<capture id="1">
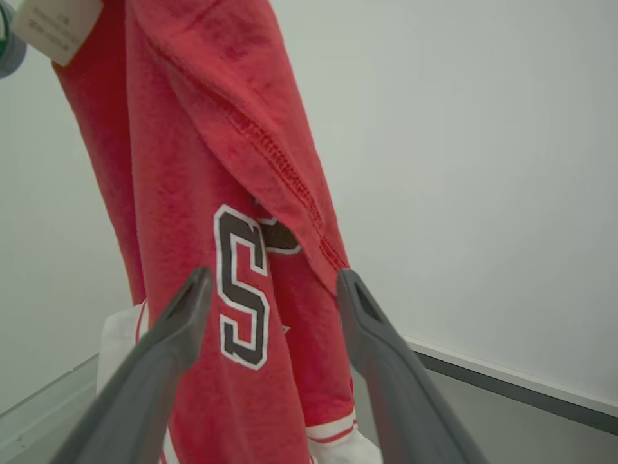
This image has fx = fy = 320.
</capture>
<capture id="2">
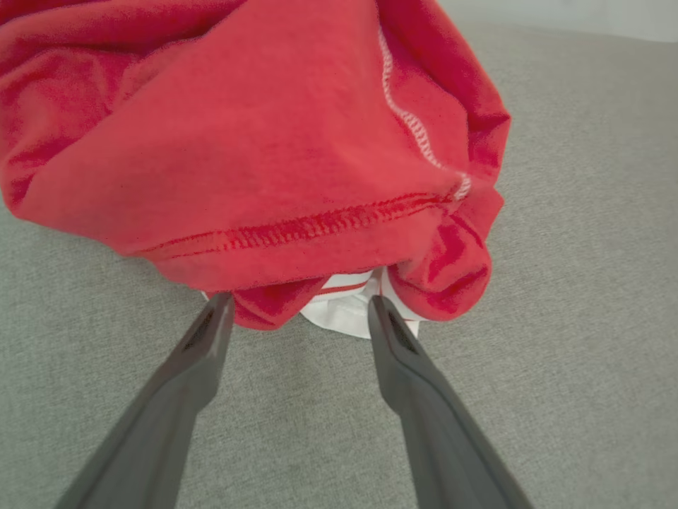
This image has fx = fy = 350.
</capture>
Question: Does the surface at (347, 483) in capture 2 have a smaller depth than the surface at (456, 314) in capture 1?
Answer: yes

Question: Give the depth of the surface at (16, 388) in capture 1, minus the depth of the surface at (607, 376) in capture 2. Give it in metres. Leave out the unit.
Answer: 0.370

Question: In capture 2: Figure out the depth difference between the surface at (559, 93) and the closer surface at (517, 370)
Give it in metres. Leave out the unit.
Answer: 0.107

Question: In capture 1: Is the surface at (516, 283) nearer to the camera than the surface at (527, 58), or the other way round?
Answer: surface at (527, 58)

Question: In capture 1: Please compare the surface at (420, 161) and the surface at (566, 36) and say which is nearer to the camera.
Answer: surface at (566, 36)

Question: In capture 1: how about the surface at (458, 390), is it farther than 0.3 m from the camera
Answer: yes

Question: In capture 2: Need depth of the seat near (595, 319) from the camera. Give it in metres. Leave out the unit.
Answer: 0.184

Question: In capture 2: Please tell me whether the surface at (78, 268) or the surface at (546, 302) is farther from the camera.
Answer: surface at (546, 302)

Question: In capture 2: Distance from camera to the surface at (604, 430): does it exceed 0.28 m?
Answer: no

